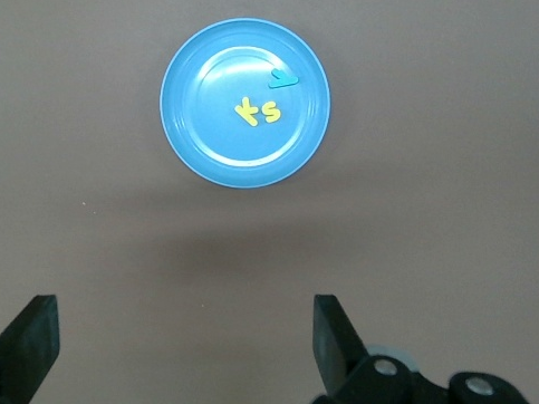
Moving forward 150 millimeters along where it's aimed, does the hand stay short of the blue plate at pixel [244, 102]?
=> Yes
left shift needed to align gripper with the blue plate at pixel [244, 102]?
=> No
